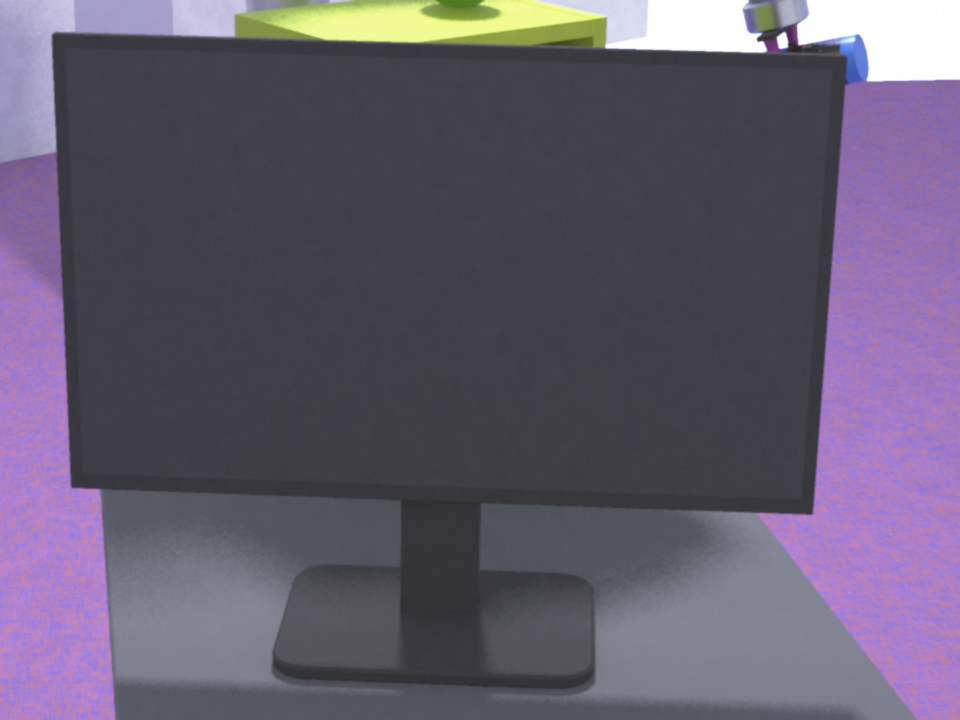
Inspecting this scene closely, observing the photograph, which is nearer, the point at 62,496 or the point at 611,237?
the point at 611,237

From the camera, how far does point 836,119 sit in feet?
4.69

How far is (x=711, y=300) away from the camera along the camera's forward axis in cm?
147.2

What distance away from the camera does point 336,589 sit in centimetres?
160.2

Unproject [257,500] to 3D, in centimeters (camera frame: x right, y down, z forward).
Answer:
(-17.9, 11.3, 178.2)

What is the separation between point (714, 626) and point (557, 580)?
0.12 meters

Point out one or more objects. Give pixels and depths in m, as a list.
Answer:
- monitor (445, 305): 1.482 m

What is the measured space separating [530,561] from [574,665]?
194 mm

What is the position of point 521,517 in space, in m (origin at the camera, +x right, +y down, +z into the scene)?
(0.033, 0.125, 1.760)

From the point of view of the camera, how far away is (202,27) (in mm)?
6089

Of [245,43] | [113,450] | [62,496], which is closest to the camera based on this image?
[245,43]

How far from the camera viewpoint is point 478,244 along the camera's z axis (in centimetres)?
146.7

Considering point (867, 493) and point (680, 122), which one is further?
point (867, 493)

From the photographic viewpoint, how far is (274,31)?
1.87 metres

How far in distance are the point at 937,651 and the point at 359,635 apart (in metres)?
1.78

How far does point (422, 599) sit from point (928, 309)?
3.27 m

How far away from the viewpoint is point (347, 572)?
163.0 centimetres

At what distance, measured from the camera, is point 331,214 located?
57.68 inches
